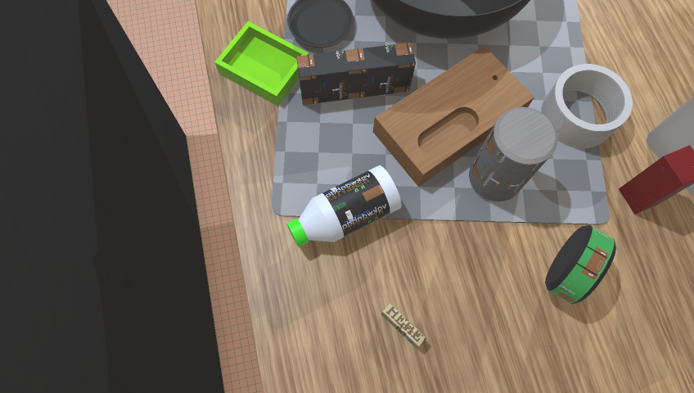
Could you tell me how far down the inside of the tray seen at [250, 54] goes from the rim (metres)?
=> 0.018
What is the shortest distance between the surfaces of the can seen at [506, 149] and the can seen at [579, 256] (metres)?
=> 0.076
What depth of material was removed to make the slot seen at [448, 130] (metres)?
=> 0.011
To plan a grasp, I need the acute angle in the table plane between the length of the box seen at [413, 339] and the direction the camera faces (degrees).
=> 48
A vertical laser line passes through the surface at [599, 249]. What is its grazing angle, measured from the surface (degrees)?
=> 80
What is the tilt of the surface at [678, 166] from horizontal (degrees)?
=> 1
